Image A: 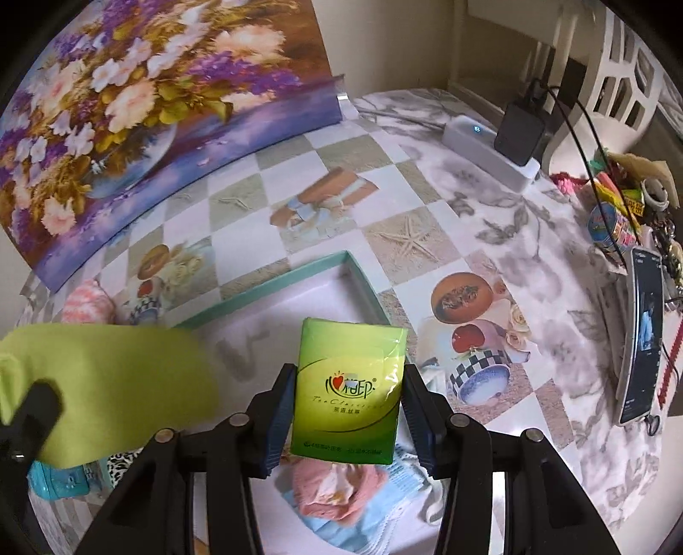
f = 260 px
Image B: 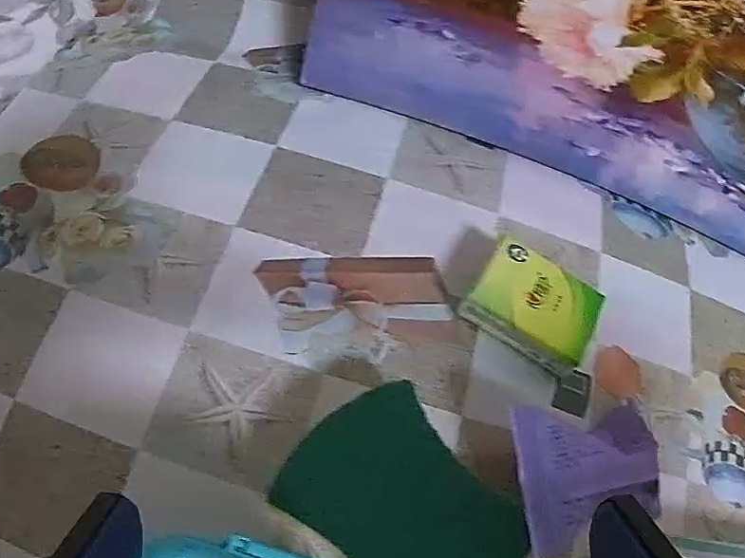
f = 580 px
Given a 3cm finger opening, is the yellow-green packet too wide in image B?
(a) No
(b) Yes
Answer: (b)
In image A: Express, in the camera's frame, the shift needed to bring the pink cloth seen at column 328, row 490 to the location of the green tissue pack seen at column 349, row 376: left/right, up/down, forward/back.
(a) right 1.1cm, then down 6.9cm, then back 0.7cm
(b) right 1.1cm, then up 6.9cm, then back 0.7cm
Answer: (b)
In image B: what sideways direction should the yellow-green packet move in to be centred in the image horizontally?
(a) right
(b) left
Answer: (b)
